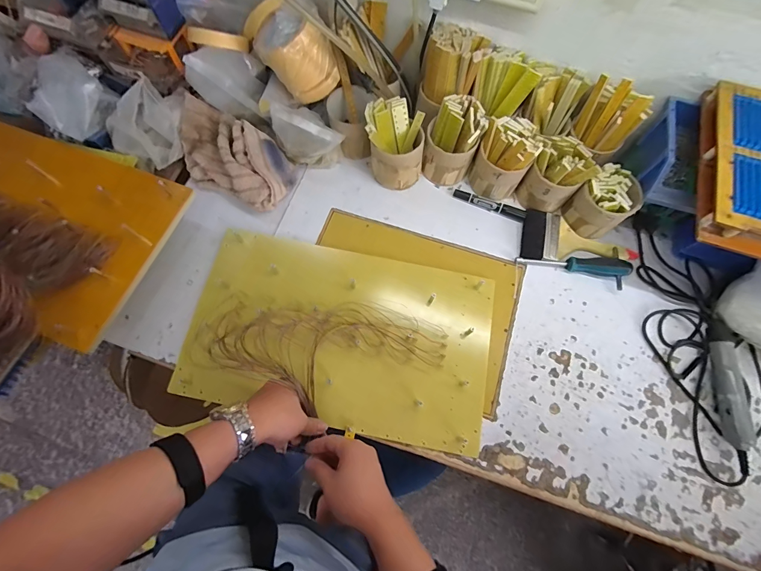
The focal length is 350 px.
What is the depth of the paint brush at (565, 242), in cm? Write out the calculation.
Edges: (520, 243), (637, 253)
Physical size parallel to the image plane ≈ 22.0 cm
Apparent size = √((637 - 520)² + (253 - 243)²) = 117 px
Distance = focal length × physical size / apparent size = 350 × 22.0 / 117 = 65.8 cm
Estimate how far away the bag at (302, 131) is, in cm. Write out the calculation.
Edges: (275, 135), (343, 135)
Physical size parallel to the image plane ≈ 13.0 cm
Apparent size = 343 - 275 = 68 px
Distance = focal length × physical size / apparent size = 350 × 13.0 / 68 = 66.9 cm
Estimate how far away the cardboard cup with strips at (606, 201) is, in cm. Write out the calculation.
Edges: (573, 231), (633, 176)
Physical size parallel to the image plane ≈ 14.6 cm
Apparent size = √((633 - 573)² + (231 - 176)²) = 81 px
Distance = focal length × physical size / apparent size = 350 × 14.6 / 81 = 63.1 cm
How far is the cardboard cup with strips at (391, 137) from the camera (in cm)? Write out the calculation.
Edges: (394, 97), (398, 190)
Physical size parallel to the image plane ≈ 17.2 cm
Apparent size = √((398 - 394)² + (190 - 97)²) = 93 px
Distance = focal length × physical size / apparent size = 350 × 17.2 / 93 = 64.7 cm
